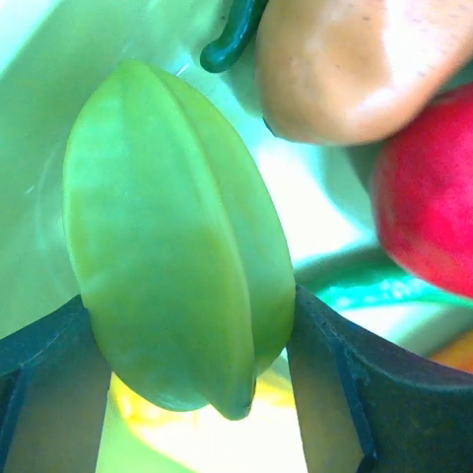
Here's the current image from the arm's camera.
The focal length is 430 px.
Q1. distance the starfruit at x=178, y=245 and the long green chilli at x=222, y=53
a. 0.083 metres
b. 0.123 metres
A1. a. 0.083 metres

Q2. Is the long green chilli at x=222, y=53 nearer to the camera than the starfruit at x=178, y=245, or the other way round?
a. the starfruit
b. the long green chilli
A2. a. the starfruit

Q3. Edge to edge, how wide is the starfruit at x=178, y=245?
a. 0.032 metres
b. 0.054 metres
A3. b. 0.054 metres

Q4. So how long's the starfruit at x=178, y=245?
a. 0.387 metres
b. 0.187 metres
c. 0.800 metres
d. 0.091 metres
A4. d. 0.091 metres

